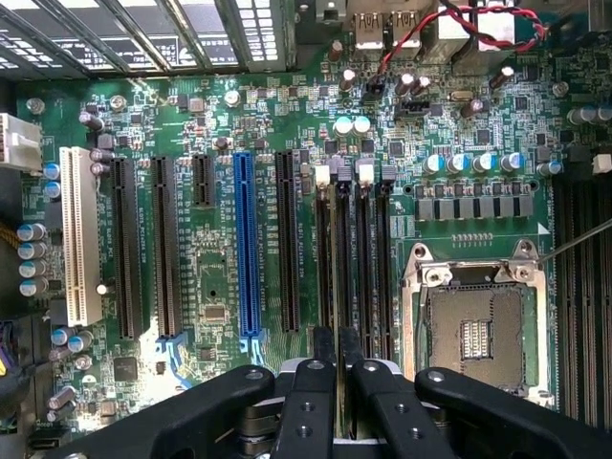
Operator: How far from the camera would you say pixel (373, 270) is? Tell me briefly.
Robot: Depth: 195 mm.
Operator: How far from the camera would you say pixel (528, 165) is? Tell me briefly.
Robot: Depth: 198 mm.
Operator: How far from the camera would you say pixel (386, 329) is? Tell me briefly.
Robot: Depth: 195 mm.
